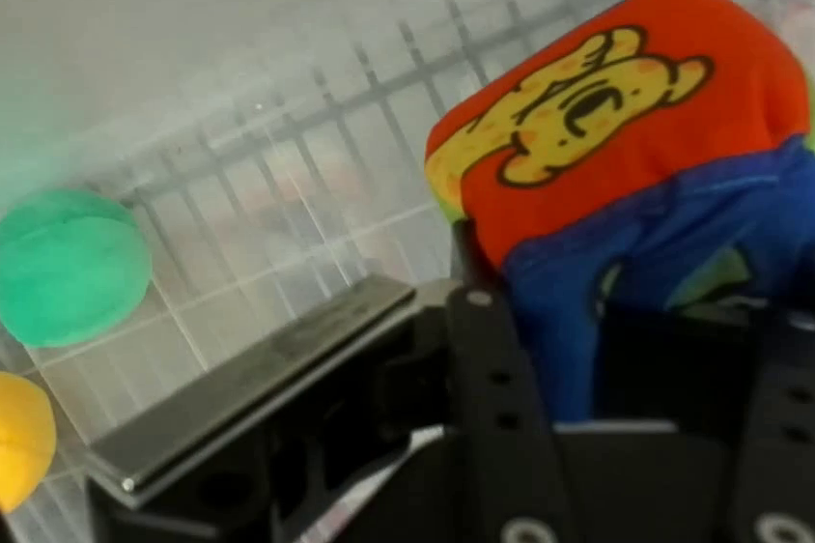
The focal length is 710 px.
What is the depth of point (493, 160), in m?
0.14
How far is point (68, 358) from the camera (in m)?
0.35
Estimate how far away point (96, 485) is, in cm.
8.4
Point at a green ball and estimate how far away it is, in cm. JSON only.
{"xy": [68, 256], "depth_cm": 27.2}
